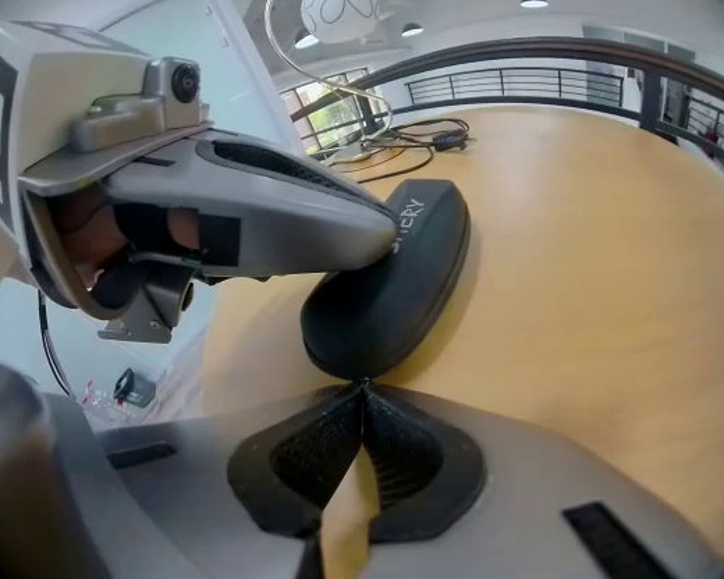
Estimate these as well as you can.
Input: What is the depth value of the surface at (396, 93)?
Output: 419.9 cm
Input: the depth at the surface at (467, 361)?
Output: 10.7 cm
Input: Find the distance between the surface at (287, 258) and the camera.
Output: 8.8 cm
